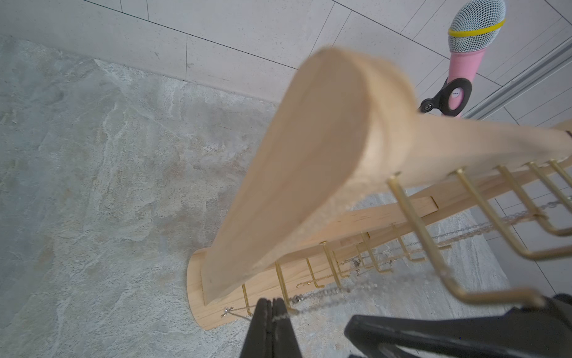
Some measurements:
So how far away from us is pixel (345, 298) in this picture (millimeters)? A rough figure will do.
317

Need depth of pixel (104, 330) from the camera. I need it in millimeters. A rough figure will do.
193

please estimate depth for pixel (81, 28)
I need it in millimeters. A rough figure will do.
323

